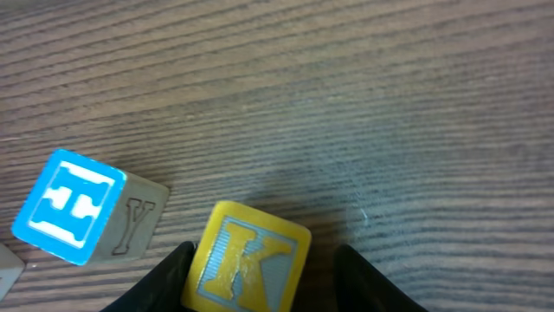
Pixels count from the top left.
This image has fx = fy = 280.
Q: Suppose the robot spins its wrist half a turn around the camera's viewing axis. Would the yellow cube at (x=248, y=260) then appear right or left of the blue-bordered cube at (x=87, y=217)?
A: left
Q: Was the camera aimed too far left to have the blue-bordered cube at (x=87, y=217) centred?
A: no
